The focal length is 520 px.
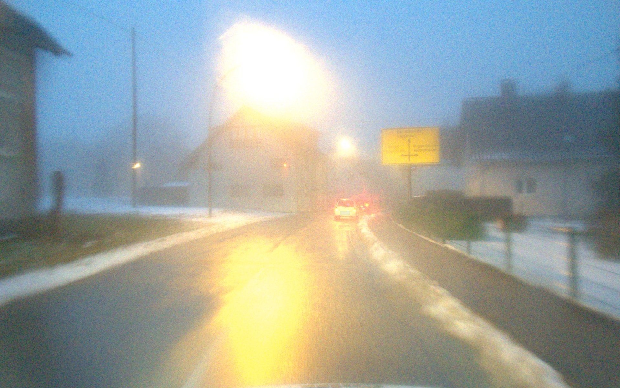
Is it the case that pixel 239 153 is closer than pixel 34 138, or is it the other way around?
pixel 34 138

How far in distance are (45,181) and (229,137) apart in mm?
38718

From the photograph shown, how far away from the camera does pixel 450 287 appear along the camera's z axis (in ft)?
26.6

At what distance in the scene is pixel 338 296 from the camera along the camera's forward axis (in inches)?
314

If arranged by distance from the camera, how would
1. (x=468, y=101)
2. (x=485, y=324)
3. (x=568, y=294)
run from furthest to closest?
(x=468, y=101) > (x=568, y=294) > (x=485, y=324)

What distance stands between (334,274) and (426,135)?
16118mm

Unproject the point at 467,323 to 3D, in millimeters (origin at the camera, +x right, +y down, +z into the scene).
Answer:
(1763, 1455, 6028)

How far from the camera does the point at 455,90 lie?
24.4 m

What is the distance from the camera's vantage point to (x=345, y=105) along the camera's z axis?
2529 centimetres

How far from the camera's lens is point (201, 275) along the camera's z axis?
9.65m

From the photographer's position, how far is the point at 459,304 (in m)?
6.92

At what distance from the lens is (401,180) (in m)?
25.2

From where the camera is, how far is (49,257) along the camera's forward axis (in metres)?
10.9

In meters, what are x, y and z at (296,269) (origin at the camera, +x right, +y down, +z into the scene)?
(-0.38, 1.52, 10.59)

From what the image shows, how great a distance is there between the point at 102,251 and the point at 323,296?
670cm

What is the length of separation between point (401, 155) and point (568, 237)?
17.9m

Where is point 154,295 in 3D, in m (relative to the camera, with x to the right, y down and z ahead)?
(-2.41, 1.49, 7.80)

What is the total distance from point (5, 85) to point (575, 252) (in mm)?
14540

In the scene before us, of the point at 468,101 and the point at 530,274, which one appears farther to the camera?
the point at 468,101

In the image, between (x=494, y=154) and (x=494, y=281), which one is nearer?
(x=494, y=281)

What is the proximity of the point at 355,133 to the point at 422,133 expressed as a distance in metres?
3.23

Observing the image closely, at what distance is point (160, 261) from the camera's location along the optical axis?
38.1ft

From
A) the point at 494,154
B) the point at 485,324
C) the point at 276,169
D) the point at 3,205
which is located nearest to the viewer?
the point at 485,324
